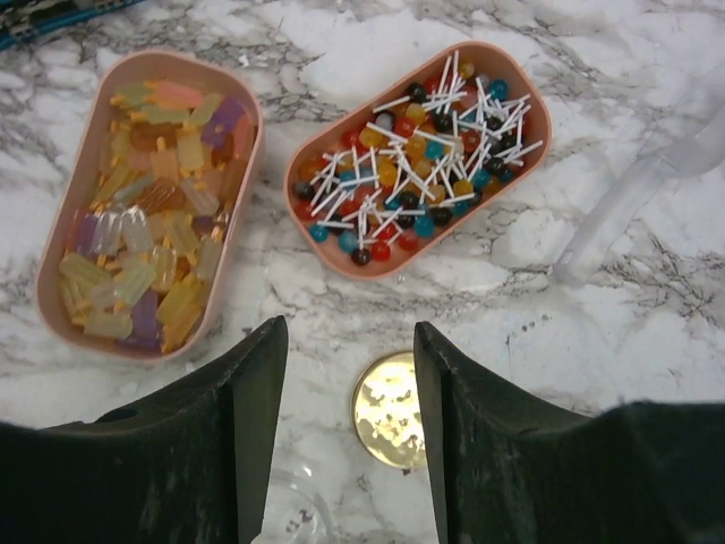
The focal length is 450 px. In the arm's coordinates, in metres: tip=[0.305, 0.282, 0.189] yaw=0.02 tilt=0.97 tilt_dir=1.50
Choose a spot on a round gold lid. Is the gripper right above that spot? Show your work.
Round gold lid: pixel (386, 410)
Where the gripper would land: (328, 324)
Offset right in the picture ≈ 0.041 m
Offset up in the picture ≈ -0.061 m
Picture right, in the arm's axes = (cos(yaw), sin(yaw)) = (cos(0.02), sin(0.02)) = (1.000, 0.020)
Picture up, in the arm's axes = (-sin(yaw), cos(yaw)) = (-0.020, 1.000)
Move = offset right · picture right + offset up · picture up = 0.041 · (1.000, 0.020) + (-0.061) · (-0.020, 1.000) = (0.042, -0.060) m
Goal = tip + move = (0.305, 0.282) + (0.042, -0.060) = (0.347, 0.222) m
Length of the move = √(0.042² + (-0.060)²) = 0.073 m
Lined up (within 0.02 m)? 0.073 ≥ 0.02, so no
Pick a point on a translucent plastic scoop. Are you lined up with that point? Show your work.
Translucent plastic scoop: pixel (698, 116)
Where the gripper would land: (328, 324)
Offset right in the picture ≈ 0.316 m
Offset up in the picture ≈ 0.173 m
Picture right, in the arm's axes = (cos(yaw), sin(yaw)) = (cos(0.02), sin(0.02)) = (1.000, 0.020)
Picture up, in the arm's axes = (-sin(yaw), cos(yaw)) = (-0.020, 1.000)
Move = offset right · picture right + offset up · picture up = 0.316 · (1.000, 0.020) + 0.173 · (-0.020, 1.000) = (0.313, 0.179) m
Goal = tip + move = (0.305, 0.282) + (0.313, 0.179) = (0.618, 0.461) m
Length of the move = √(0.313² + 0.179²) = 0.361 m
Lined up (within 0.02 m)? 0.361 ≥ 0.02, so no
